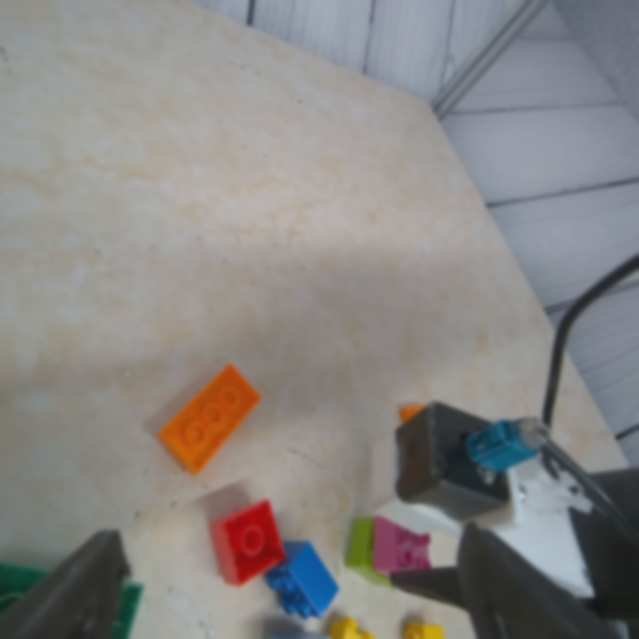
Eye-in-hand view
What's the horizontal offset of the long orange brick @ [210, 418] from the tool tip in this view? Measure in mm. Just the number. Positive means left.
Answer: 45
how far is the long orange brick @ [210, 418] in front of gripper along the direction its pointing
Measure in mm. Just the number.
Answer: 116
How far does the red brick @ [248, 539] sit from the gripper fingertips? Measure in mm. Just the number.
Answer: 118
